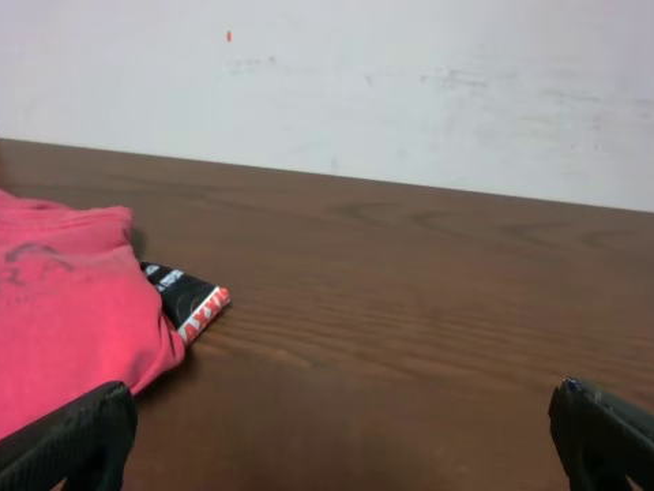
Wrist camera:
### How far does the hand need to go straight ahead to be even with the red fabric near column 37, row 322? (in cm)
13.2cm

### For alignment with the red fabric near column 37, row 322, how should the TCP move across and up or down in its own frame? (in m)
0.173m to the left / 0.075m down

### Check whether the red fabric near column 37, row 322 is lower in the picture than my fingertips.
no

